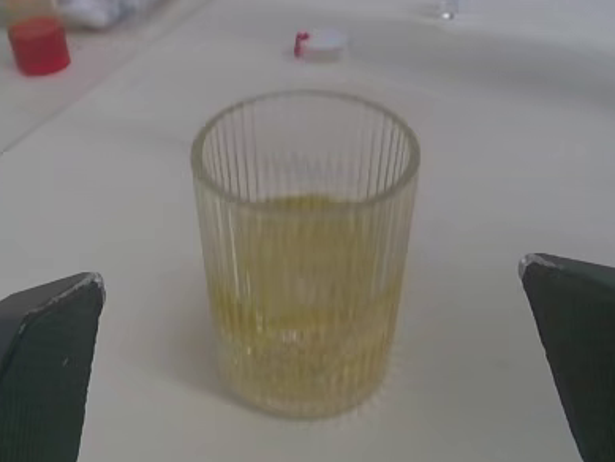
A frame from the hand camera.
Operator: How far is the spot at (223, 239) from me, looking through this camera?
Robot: The distance from the camera to the spot at (223, 239) is 6.9 inches.
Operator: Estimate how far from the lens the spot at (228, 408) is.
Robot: From the viewpoint of this photo, the spot at (228, 408) is 8.4 inches away.
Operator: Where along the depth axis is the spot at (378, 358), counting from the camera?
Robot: The picture puts the spot at (378, 358) at a depth of 8.6 inches.
